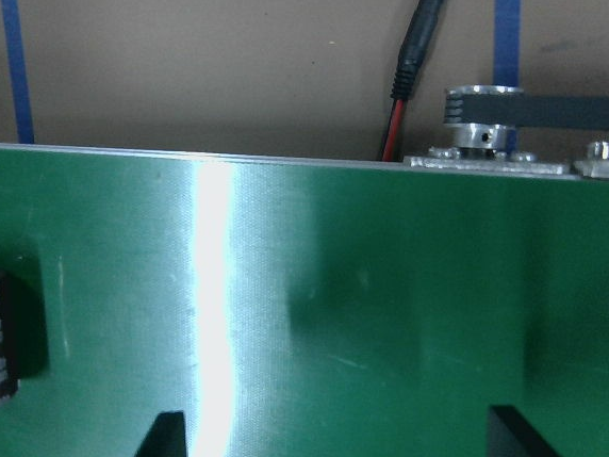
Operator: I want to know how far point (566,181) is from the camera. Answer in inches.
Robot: 5.9
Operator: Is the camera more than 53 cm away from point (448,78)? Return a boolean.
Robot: False
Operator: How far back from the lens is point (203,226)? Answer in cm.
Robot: 18.1
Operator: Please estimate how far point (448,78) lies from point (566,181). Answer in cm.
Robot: 8.6
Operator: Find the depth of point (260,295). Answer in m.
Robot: 0.181
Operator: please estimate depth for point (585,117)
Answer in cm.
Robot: 15.8
